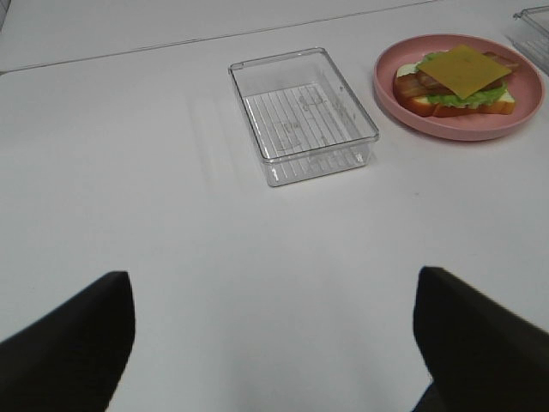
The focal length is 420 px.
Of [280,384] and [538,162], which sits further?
[538,162]

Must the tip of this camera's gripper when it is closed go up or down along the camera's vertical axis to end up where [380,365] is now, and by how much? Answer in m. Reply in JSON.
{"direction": "down", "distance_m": 0.113}

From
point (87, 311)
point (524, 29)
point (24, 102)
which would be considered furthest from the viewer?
point (524, 29)

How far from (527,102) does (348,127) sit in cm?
22.7

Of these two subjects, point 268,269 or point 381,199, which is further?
point 381,199

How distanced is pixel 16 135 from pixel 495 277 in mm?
577

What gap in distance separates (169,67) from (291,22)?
224mm

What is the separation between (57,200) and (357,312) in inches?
13.52

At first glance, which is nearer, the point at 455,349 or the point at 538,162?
the point at 455,349

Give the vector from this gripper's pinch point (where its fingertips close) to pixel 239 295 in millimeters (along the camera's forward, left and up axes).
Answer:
(270, 31, -68)

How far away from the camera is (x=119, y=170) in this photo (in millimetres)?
503

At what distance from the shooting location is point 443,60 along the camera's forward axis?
564mm

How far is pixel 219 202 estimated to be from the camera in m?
0.465

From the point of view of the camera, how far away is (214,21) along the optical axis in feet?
2.395

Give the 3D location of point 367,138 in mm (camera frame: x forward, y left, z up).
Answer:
(461, -103, 53)

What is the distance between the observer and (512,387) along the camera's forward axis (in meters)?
0.077

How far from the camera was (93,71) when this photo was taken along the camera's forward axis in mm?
642

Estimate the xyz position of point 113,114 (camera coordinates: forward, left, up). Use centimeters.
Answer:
(57.1, 21.4, 9.7)

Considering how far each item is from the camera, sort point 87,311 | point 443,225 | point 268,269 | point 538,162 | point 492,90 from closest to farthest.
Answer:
point 87,311, point 268,269, point 443,225, point 538,162, point 492,90

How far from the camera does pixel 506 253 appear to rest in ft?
1.350

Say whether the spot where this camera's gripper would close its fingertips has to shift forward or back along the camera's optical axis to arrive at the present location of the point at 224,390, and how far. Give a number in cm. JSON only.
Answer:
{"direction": "forward", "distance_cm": 21.6}

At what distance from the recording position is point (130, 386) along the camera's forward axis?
1.121 feet

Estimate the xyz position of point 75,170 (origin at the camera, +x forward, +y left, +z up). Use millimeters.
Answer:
(504, 233, 20)

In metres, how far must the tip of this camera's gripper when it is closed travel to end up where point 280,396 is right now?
0.249

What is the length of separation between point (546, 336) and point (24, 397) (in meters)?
0.095

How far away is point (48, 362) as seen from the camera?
0.077 m

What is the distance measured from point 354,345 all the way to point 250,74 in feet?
1.210
